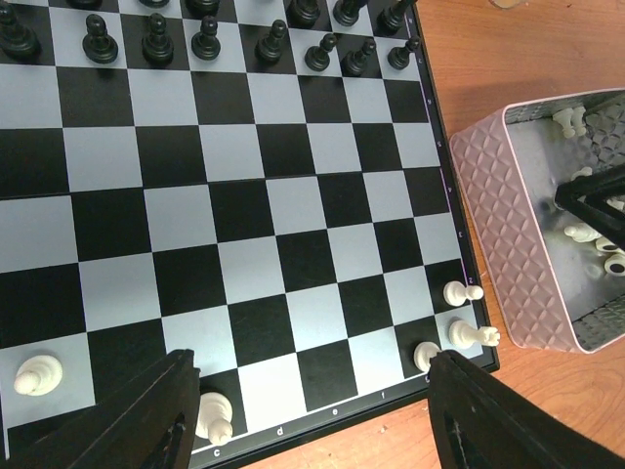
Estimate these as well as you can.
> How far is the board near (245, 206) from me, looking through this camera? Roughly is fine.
Approximately 21cm
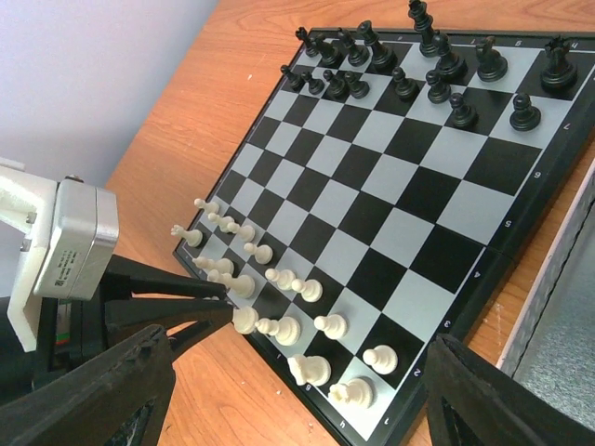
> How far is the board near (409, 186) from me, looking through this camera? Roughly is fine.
Approximately 24cm
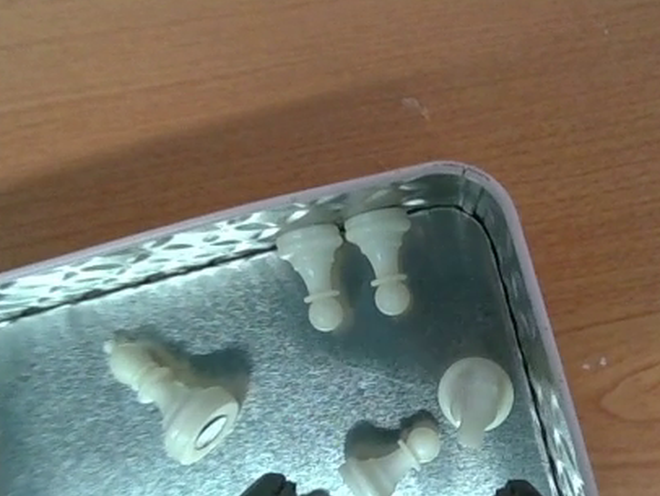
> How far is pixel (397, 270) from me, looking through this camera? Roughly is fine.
Approximately 15cm
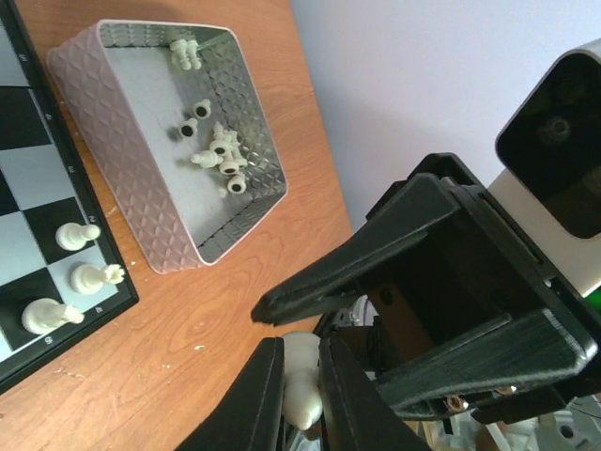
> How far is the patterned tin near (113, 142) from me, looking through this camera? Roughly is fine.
Approximately 24cm
